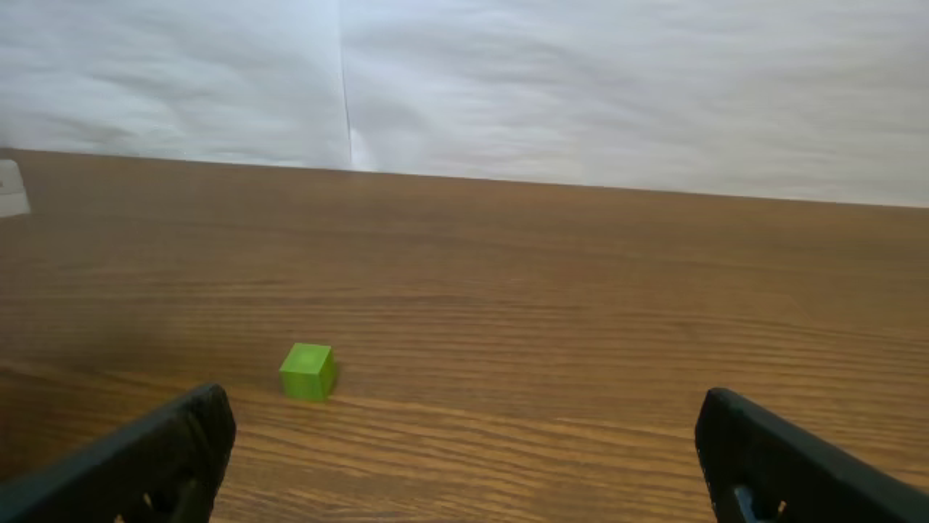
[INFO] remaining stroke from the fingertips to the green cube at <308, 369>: 164 mm
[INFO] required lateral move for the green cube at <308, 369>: Left
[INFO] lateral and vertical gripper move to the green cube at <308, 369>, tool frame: Left by 103 mm / down by 131 mm
